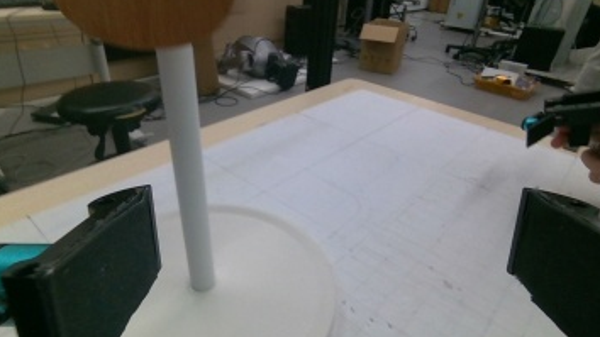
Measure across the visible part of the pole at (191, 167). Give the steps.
True size ≈ 1.8 cm
Endpoints: (173, 170), (203, 166)
Size in pixels = √((203 - 173)² + (170 - 166)²) = 30 px
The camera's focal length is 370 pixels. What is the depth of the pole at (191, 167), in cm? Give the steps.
Depth = focal length · true size / size in pixels = 370 · 1.8 / 30 = 22.2 cm
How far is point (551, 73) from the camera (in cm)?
314.0
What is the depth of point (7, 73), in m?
1.594
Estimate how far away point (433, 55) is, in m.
3.736
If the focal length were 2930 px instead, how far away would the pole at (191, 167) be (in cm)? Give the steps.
Depth = focal length · true size / size in pixels = 2930 · 1.8 / 30 = 175.8 cm
